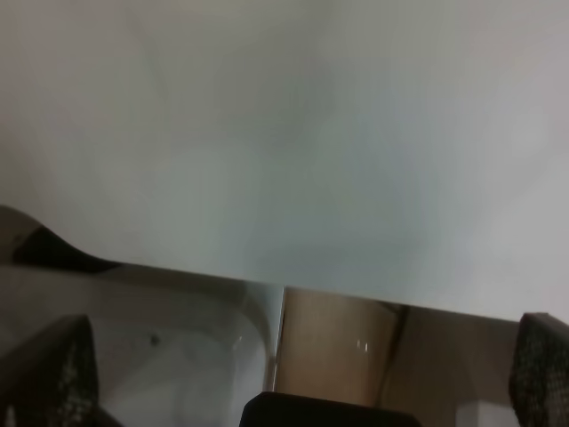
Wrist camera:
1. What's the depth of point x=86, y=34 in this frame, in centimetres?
26.9 centimetres
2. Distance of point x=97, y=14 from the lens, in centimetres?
26.6 centimetres
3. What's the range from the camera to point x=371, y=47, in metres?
0.259 metres
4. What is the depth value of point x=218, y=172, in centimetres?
28.9 centimetres
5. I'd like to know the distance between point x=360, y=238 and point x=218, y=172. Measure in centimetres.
8.5 centimetres
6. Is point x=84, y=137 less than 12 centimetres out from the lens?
no
